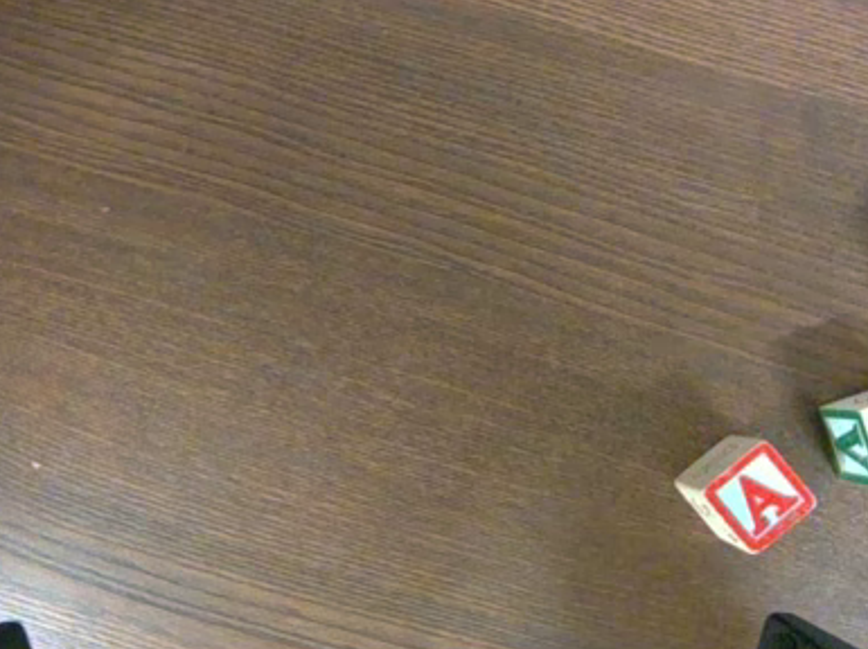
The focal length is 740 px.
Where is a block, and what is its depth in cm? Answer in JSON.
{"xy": [742, 487], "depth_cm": 25.5}
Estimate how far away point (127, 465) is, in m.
0.296
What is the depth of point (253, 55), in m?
0.292
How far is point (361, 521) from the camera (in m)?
0.292
